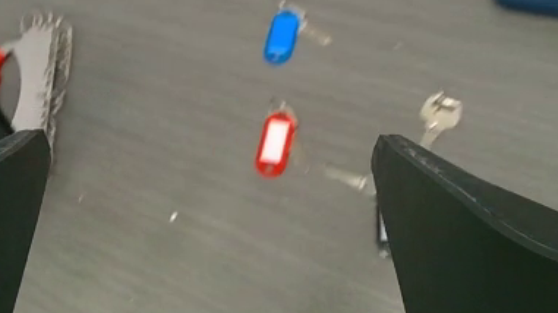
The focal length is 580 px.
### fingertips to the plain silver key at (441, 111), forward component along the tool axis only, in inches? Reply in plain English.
The forward offset of the plain silver key at (441, 111) from the gripper's fingertips along the approach axis is 6 inches.

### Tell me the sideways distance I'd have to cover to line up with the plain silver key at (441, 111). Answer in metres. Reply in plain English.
The lateral move that lines the hand up with the plain silver key at (441, 111) is 0.15 metres to the right.

